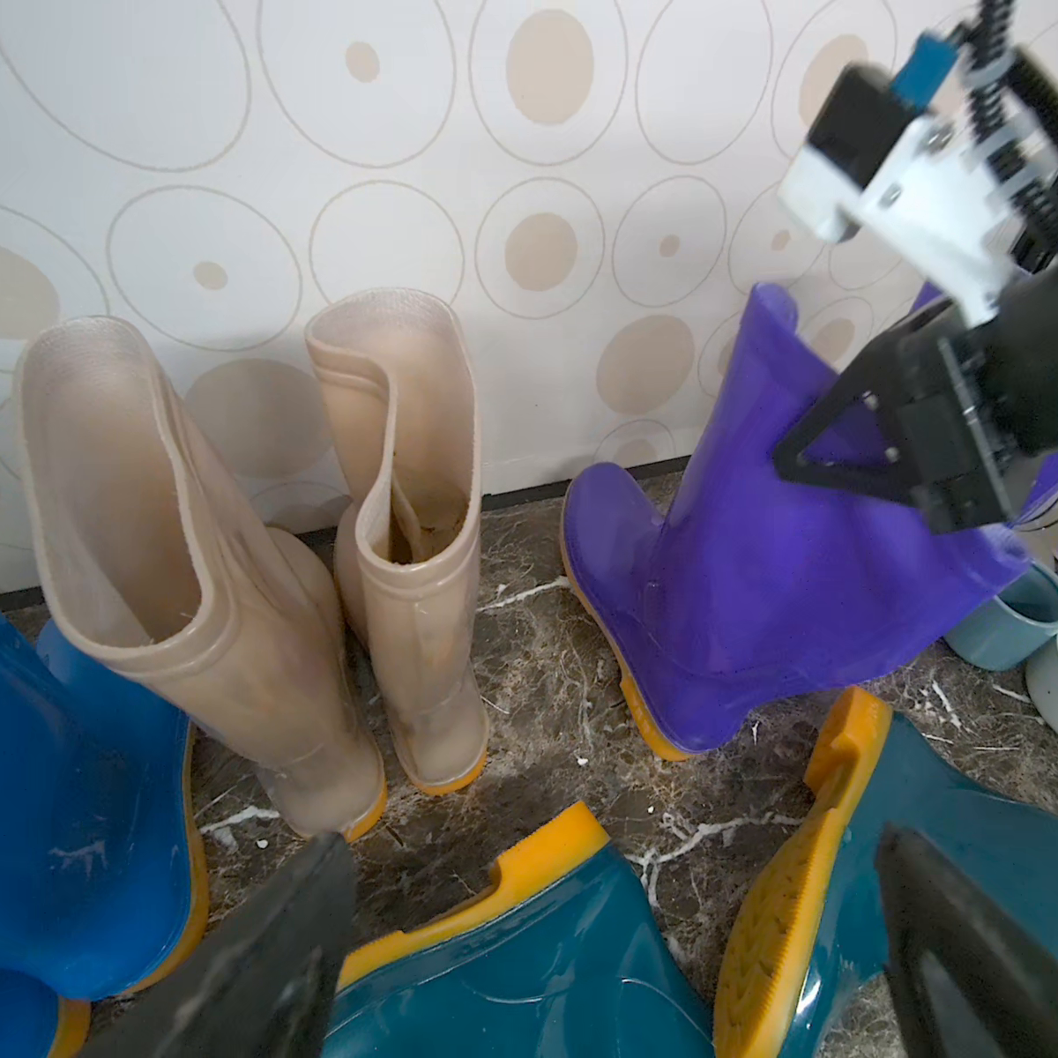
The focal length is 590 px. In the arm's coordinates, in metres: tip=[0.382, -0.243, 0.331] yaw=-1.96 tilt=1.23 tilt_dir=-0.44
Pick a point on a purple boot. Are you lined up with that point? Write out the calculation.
Purple boot: at (743, 587)
Going straight down, the gripper lands at: (534, 1050)
Error right in the image ≈ 0.088 m
Error up in the image ≈ 0.165 m
Image right, in the arm's axes = (cos(yaw), sin(yaw)) = (cos(-1.96), sin(-1.96)) = (-0.379, -0.925)
Image up, in the arm's axes = (-sin(yaw), cos(yaw)) = (0.925, -0.379)
Move = error right * image right + error up * image up = 0.088 * (-0.379, -0.925) + 0.165 * (0.925, -0.379) = (0.119, -0.144) m
New position = tip + move = (0.382, -0.243) + (0.119, -0.144) = (0.501, -0.387) m
Length of the move = sqrt(0.119^2 + (-0.144)^2) = 0.187 m
Lined up (within 0.02 m)? 0.187 >= 0.02, so no
